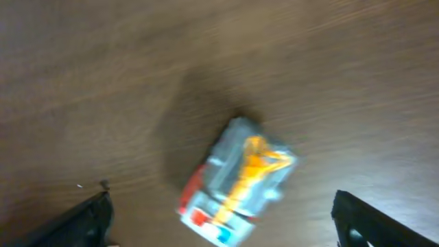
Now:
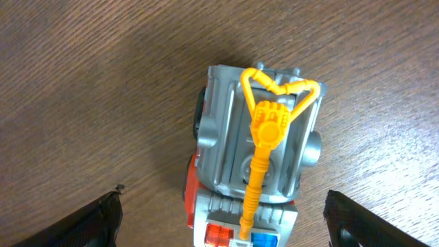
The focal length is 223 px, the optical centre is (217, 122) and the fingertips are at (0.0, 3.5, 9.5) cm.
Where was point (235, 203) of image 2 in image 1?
[217, 203]
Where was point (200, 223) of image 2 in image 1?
[190, 207]
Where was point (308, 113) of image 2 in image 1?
[281, 171]
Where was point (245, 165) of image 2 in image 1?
[231, 185]
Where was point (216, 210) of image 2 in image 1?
[203, 203]
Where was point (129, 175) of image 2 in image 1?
[145, 165]
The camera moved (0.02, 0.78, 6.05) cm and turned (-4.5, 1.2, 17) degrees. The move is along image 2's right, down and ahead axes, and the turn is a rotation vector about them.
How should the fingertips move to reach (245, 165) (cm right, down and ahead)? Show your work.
In image 1: (231, 185)
Lens distortion: small
Corrected for the turn = (231, 185) rotated by (4.5, -1.2, -17) degrees = (241, 161)
Disparity in x = 241 − 245 = -4 px, too small to triangulate
Depth by eye ≈ 9.9 cm
Right of the camera = (x − centre x) × depth ÷ focal length = (245 − 217) × 9.9 ÷ 223 = 1.2 cm
Down from the camera = (y − centre y) × depth ÷ focal length = (165 − 122) × 9.9 ÷ 223 = 1.9 cm
Offset = (right, down, depth) − fingertips = (1.2, 1.9, 9.9) − (0.0, 3.5, 9.5) = (1.2, -1.6, 0.4) cm
Would closing now pinch that exact spot? maybe
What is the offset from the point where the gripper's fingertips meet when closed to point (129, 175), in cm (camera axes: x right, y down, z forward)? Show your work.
In image 1: (145, 165)
Lens distortion: small
Corrected for the turn = (145, 165) rotated by (4.5, -1.2, -17) degrees = (154, 167)
Disparity in x = 154 − 129 = 25 px
Pixels from centre = 154 − 217 = -63 px
Depth = (focal length × move right − pixels from centre × move ahead) ÷ disparity = (223 × 0.02 − (-63) × 6.05) ÷ 25 = (4.46 − (-381.15)) ÷ 25 = 385.61 ÷ 25 = 15.4 cm
Right of the camera = (x − centre x) × depth ÷ focal length = (129 − 217) × 15.4 ÷ 223 = -6.1 cm
Down from the camera = (y − centre y) × depth ÷ focal length = (175 − 122) × 15.4 ÷ 223 = 3.7 cm
Offset = (right, down, depth) − fingertips = (-6.1, 3.7, 15.4) − (0.0, 3.5, 9.5) = (-6.1, 0.2, 5.9) cm
Would closing now pinch that exact spot? no
